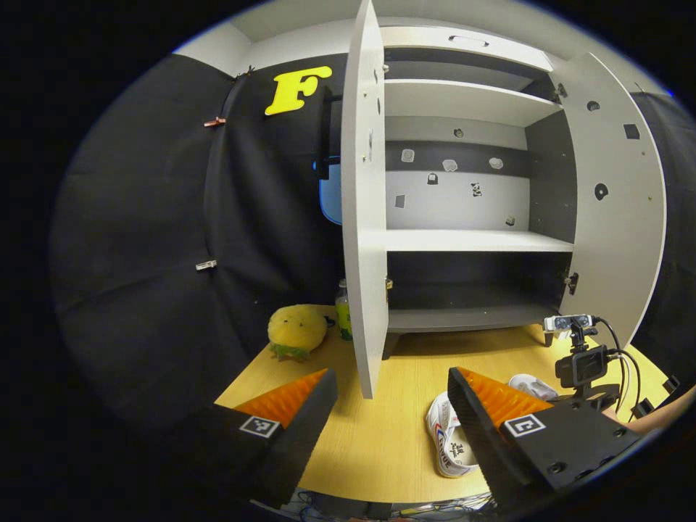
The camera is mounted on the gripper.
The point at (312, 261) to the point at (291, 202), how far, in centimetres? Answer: About 28.6 cm.
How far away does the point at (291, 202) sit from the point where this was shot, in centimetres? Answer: Roughly 89.7 cm from the viewpoint.
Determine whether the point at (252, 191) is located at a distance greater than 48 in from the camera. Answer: no
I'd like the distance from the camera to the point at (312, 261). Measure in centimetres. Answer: The camera is 95.2 cm from the point at (312, 261).
